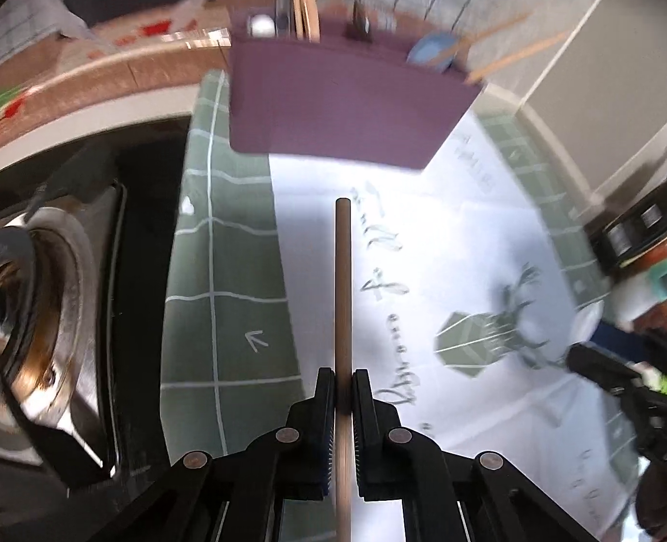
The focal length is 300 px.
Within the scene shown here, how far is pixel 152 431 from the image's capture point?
0.12 m

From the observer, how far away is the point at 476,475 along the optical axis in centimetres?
5.8

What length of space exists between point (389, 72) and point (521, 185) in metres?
0.25

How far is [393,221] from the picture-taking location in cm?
22.4

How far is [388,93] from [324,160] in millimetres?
78

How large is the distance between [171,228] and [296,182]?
9.7 cm

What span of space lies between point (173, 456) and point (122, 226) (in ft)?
0.49

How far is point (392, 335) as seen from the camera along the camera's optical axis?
0.598 ft

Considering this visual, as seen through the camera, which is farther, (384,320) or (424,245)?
(424,245)

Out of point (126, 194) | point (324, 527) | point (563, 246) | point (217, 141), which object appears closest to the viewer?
point (324, 527)

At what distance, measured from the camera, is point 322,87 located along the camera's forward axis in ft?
0.58

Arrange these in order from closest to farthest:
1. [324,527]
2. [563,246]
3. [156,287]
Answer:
[324,527] < [156,287] < [563,246]

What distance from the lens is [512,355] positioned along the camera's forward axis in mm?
197

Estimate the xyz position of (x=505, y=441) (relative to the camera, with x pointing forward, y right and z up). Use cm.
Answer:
(15.9, 12.1, -11.7)

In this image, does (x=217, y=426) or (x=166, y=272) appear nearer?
(x=217, y=426)

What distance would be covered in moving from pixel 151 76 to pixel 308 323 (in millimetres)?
312

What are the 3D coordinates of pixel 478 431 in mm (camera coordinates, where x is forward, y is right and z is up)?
(159, 96, -104)

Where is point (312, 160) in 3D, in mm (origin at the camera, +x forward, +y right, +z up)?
(233, -17, 90)

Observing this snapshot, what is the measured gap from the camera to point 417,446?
6.9 cm

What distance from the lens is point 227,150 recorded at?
0.21 metres

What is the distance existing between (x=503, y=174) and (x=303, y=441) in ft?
1.20

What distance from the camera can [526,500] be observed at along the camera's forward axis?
0.04 metres

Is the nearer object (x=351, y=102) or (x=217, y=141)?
(x=351, y=102)
